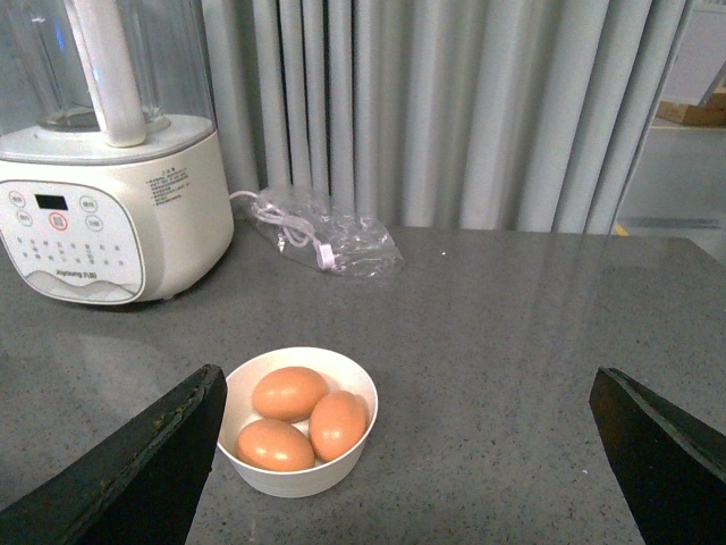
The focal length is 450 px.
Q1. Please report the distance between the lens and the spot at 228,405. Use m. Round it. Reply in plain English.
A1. Measured from the camera, the spot at 228,405 is 0.34 m away.

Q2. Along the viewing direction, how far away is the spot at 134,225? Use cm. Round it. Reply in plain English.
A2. Looking through the camera, the spot at 134,225 is about 43 cm away.

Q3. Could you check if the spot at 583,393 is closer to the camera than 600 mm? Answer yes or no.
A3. Yes

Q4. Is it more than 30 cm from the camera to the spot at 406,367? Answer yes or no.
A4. Yes

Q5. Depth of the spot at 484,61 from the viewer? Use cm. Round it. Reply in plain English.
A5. The range from the camera to the spot at 484,61 is 59 cm.

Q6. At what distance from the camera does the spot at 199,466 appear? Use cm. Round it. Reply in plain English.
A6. From the viewpoint of this photo, the spot at 199,466 is 9 cm away.

